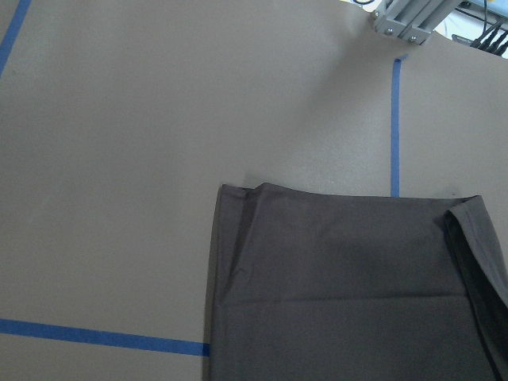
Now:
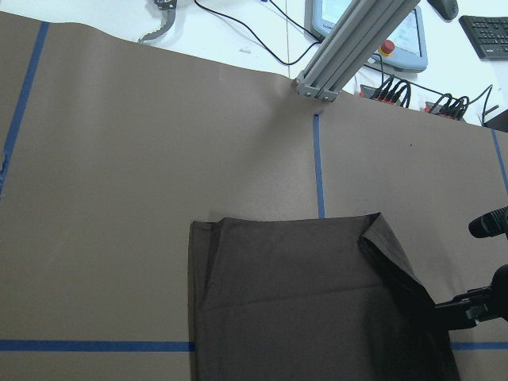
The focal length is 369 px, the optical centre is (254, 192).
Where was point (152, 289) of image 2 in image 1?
[161, 268]
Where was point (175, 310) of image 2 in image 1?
[188, 300]
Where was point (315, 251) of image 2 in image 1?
[382, 239]
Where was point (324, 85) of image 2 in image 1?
[412, 20]
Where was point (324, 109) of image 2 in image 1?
[408, 53]
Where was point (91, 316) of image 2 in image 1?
[78, 296]
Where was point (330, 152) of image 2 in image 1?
[413, 110]
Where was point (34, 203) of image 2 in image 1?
[20, 143]
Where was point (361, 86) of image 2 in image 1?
[453, 36]
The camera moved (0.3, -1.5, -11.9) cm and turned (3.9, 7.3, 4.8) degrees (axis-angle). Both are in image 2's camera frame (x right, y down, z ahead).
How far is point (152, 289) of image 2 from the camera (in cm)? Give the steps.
In image 1: (161, 268)
Lens distortion: small
Corrected for the turn = (161, 268) rotated by (-3.9, -7.3, -4.8) degrees = (115, 308)
Parallax in x = 115 − 152 = -37 px
Pixels from centre = 115 − 254 = -139 px
Depth = (focal length × move right − pixels from centre × move ahead) ÷ parallax = (369 × 0.3 − (-139) × (-11.9)) ÷ (-37) = (110.7 − 1654.1) ÷ (-37) = -1543.4 ÷ (-37) = 41.7 cm
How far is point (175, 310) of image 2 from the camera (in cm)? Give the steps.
In image 1: (188, 300)
Lens distortion: small
Corrected for the turn = (188, 300) rotated by (-3.9, -7.3, -4.8) degrees = (147, 339)
Parallax in y = 339 − 310 = 29 px
Pixels from centre = 339 − 192 = 147 px
Depth = (focal length × move down − pixels from centre × move ahead) ÷ parallax = (369 × (-1.5) − 147 × (-11.9)) ÷ 29 = (-553.5 − (-1749.3)) ÷ 29 = 1195.8 ÷ 29 = 41.2 cm
